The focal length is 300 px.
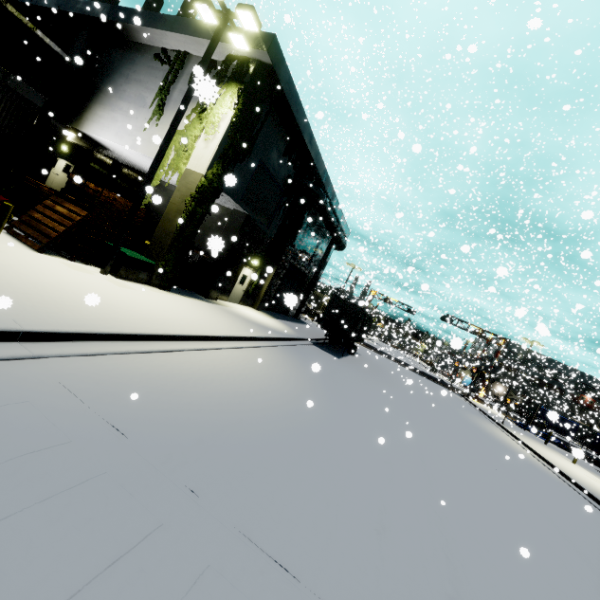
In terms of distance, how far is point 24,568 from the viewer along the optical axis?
2089 mm

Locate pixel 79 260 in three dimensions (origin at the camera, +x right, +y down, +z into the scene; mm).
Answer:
(-7896, -1410, 10843)

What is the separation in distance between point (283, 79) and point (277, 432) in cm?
1371

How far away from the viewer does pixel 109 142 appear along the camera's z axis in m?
14.8

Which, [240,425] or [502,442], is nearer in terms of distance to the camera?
[240,425]

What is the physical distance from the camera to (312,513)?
4013 millimetres

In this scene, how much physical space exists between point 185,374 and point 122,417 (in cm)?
223

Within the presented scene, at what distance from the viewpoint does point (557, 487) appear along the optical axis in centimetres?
1293

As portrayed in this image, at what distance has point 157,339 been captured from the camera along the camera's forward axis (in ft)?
23.6

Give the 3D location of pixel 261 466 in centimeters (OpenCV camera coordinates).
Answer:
(-57, 245, 445)

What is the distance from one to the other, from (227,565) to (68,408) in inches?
105

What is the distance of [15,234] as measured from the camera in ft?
32.6

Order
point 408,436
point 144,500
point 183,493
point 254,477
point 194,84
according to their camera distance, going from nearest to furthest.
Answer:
point 194,84
point 144,500
point 183,493
point 254,477
point 408,436

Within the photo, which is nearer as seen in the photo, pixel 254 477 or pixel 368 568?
pixel 368 568

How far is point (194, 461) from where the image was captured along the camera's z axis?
3.93 meters

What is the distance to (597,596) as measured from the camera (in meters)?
5.47

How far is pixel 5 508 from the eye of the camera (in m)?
2.38

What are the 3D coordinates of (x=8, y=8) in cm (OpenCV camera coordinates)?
(-1161, -1159, 1206)

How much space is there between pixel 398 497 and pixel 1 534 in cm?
552

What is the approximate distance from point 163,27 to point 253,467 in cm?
1726

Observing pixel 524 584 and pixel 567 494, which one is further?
pixel 567 494

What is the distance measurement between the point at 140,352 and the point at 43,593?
465 cm

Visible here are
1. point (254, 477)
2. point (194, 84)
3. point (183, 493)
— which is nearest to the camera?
point (194, 84)
